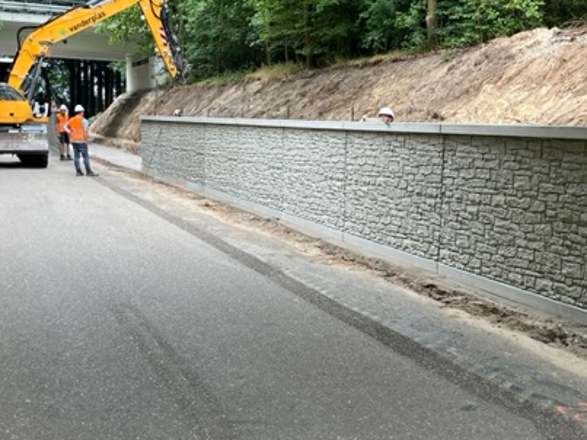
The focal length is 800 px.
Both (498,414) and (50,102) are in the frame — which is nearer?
(498,414)

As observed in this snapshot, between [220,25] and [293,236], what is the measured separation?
76.3 ft

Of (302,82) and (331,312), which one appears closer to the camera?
(331,312)

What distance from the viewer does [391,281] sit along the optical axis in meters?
9.56

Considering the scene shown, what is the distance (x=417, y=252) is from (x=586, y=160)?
3.28 metres

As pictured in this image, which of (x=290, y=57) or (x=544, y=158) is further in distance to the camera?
(x=290, y=57)

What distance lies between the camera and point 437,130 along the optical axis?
9667mm

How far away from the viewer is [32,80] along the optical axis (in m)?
27.3

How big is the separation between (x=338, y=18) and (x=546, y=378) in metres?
19.8

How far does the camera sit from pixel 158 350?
6462mm

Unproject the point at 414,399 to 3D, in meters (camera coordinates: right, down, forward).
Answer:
(0.83, 1.24, 5.44)

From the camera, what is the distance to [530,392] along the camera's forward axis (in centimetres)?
565

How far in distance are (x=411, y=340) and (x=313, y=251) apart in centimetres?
471

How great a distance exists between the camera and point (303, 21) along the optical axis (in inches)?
996

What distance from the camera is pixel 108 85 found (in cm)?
7966

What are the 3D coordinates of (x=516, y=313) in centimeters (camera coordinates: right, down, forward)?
(222, 93, 790)

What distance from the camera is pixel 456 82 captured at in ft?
56.6

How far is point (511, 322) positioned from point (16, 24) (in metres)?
46.2

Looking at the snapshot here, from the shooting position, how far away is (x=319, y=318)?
764cm

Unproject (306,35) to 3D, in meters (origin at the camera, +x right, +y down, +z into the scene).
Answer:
(0.42, -5.81, 25.75)

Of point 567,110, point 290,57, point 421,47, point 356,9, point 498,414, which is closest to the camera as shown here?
point 498,414

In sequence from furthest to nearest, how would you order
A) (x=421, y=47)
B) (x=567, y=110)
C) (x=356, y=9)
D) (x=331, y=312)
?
(x=356, y=9), (x=421, y=47), (x=567, y=110), (x=331, y=312)

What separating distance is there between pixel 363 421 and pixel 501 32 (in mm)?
14476
